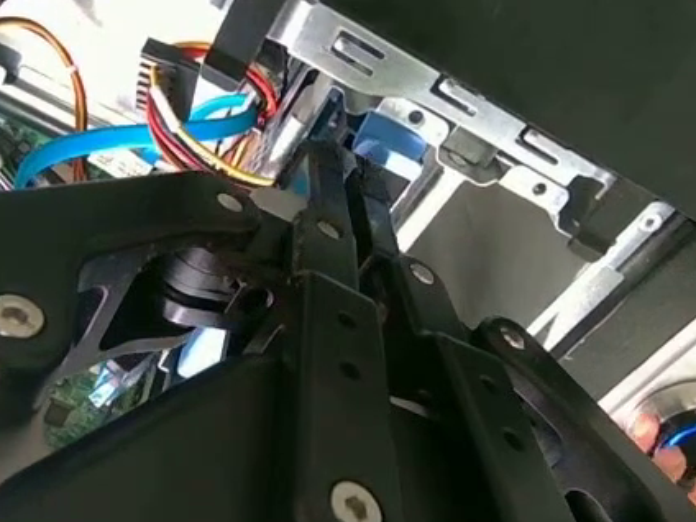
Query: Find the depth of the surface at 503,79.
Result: about 129 millimeters
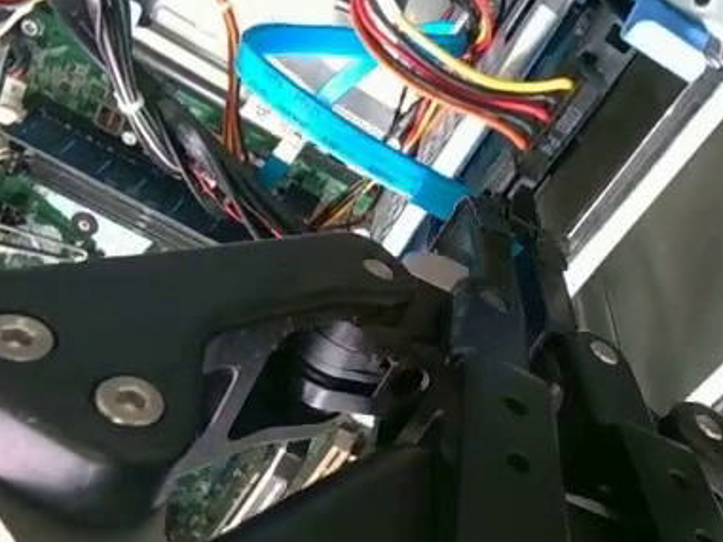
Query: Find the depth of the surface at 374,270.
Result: about 112 millimeters
